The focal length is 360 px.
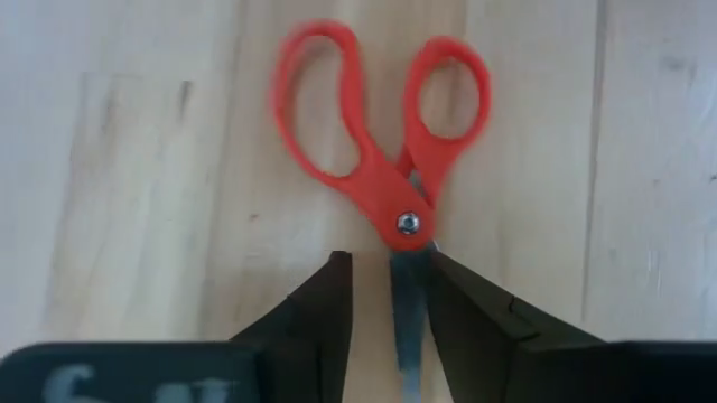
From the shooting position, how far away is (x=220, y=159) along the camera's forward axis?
0.401 ft

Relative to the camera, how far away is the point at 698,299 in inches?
4.40

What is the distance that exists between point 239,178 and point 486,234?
8.3 centimetres

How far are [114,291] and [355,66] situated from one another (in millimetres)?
109

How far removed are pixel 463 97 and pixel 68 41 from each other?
0.141 meters

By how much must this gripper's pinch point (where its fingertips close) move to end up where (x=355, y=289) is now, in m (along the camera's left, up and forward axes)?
(0.012, -0.008, 0.007)

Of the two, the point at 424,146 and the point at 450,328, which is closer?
the point at 450,328

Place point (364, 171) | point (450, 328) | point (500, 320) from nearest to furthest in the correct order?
point (500, 320) → point (450, 328) → point (364, 171)

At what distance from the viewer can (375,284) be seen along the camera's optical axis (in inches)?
4.58

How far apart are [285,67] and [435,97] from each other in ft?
0.167

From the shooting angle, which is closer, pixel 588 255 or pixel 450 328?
pixel 450 328

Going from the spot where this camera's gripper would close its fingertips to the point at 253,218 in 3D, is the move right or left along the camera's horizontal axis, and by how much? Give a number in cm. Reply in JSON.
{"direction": "left", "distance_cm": 4.6}

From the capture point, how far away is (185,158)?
0.403ft

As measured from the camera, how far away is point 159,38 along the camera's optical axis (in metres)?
0.127

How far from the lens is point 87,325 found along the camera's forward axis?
0.391ft

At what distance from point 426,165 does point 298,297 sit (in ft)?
0.199

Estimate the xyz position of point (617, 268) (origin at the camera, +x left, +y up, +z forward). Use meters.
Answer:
(-0.081, -0.020, 0.114)

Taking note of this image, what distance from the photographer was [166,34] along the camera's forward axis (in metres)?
0.127

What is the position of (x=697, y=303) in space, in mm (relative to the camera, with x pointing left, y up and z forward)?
(-105, -31, 112)

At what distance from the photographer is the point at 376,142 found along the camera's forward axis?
0.395 feet

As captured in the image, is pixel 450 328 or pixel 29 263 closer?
pixel 450 328

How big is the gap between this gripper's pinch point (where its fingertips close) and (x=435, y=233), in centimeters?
1.8

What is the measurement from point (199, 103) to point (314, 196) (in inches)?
2.03

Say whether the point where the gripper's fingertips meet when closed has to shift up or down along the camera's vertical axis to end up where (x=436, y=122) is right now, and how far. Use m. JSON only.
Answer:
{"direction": "up", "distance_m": 0.046}

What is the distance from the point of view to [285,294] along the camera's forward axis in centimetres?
11.7

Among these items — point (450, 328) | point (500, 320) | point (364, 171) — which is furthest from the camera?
point (364, 171)

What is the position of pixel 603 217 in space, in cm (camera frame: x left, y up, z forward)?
(-7.7, -0.4, 11.5)
